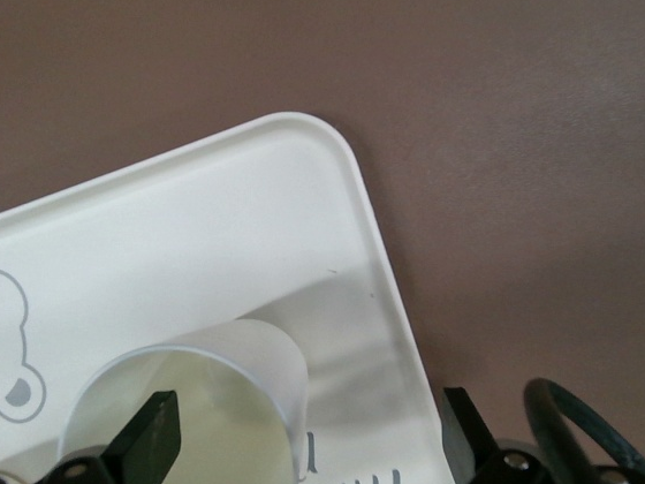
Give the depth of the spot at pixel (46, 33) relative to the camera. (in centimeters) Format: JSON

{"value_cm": 23.1}

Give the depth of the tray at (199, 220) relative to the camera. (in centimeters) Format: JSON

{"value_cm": 22.2}

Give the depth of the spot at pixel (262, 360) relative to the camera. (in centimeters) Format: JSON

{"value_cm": 16.8}

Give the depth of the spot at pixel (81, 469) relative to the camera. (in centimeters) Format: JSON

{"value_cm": 10.6}

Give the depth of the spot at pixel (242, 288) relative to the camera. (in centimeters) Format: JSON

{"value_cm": 22.1}

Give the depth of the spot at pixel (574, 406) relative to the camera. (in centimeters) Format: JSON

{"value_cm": 19.6}

